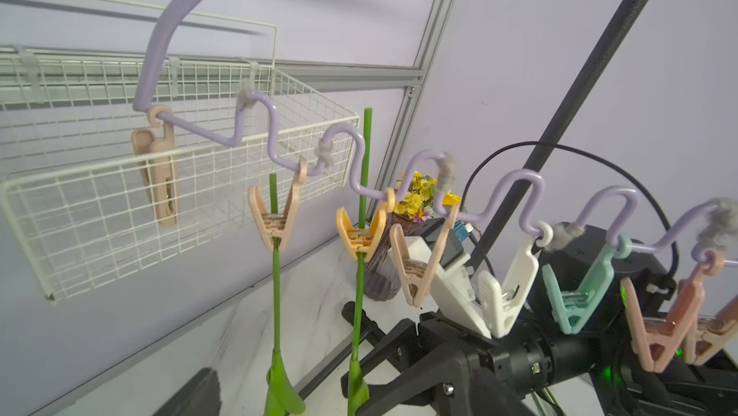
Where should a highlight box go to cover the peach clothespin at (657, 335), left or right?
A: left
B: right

B

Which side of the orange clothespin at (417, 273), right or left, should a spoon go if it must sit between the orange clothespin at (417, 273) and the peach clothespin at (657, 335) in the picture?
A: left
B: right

B

